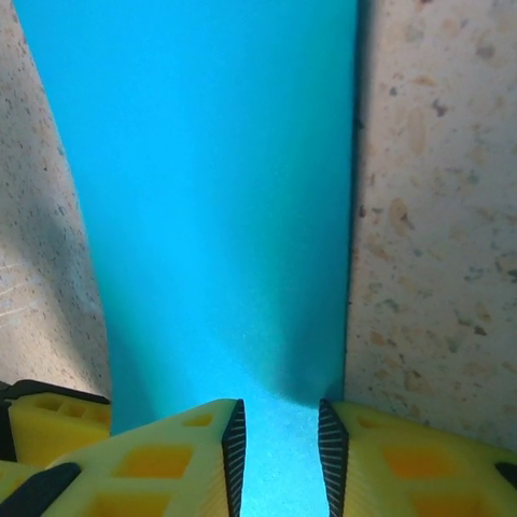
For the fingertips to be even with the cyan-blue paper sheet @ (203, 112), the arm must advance 0.023 m.
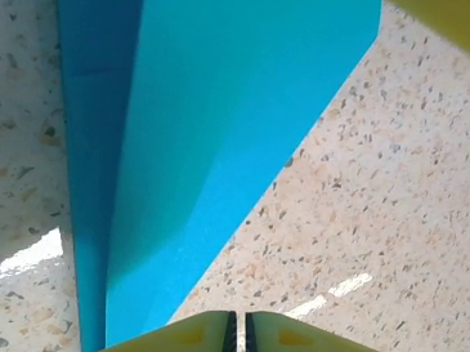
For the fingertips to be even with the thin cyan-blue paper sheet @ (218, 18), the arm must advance 0.050 m.
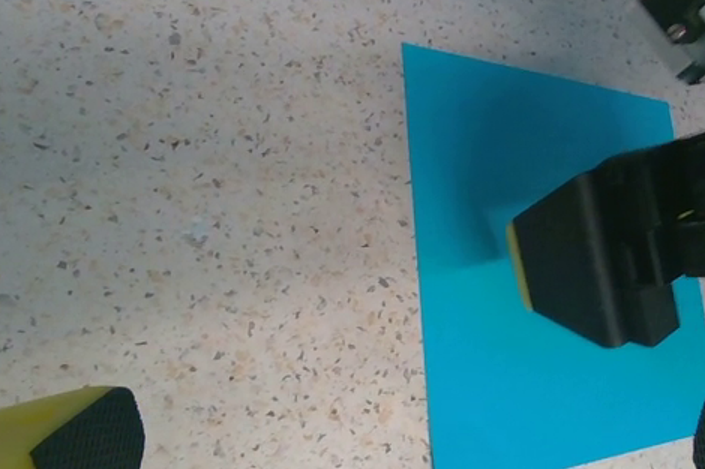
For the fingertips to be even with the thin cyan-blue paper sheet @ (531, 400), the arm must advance 0.121 m.
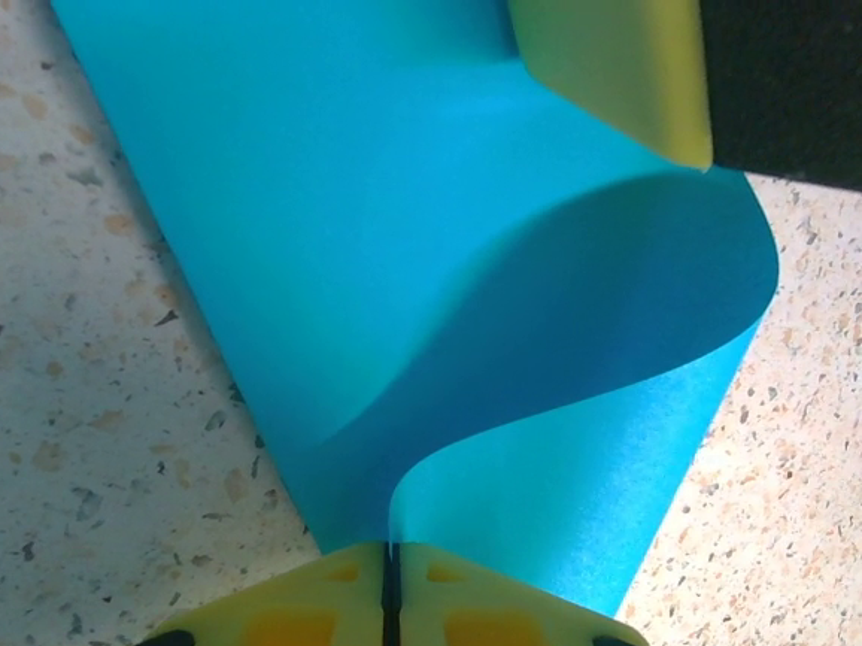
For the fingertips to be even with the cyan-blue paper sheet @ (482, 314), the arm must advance 0.027 m.
